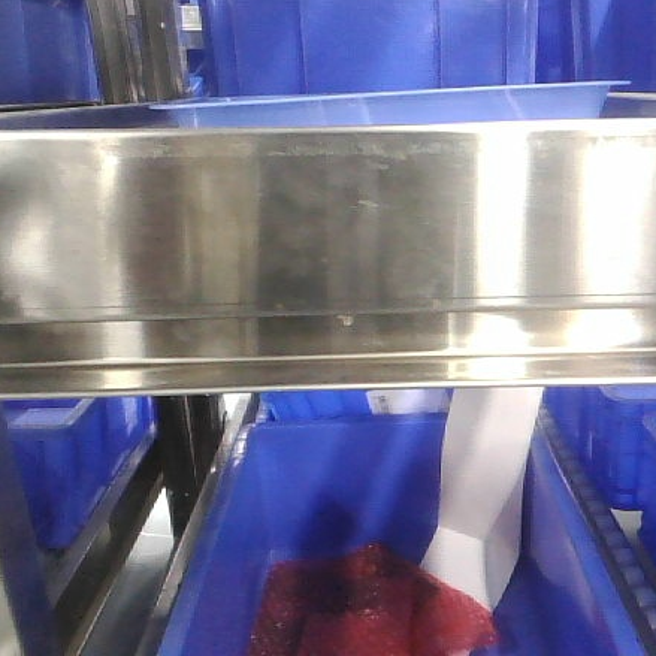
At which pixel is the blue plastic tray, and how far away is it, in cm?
(556, 97), 50.1 cm
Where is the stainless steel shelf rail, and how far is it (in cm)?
(462, 253), 26.9 cm
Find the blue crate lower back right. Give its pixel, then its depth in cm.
(607, 420), 100.4 cm
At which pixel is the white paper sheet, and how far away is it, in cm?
(489, 432), 84.9 cm
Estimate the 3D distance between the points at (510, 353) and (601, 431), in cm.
77.1
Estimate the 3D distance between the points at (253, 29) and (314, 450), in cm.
47.9
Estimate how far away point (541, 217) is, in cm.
26.5
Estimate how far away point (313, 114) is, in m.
0.49
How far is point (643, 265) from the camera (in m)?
0.27
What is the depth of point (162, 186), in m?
0.26
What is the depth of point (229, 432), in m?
1.22
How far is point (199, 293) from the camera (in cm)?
27.0
